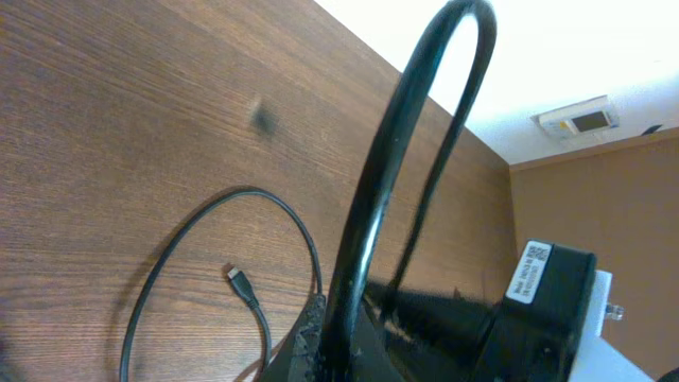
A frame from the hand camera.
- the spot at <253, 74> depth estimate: 0.388 m
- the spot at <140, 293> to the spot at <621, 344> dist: 0.926 m
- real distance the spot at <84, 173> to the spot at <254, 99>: 0.182 m
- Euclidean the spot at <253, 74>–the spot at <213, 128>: 0.088 m
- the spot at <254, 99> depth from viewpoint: 0.384 m
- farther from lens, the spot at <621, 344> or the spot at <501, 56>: The spot at <621, 344>
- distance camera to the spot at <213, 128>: 0.343 m
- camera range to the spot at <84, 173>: 0.259 m
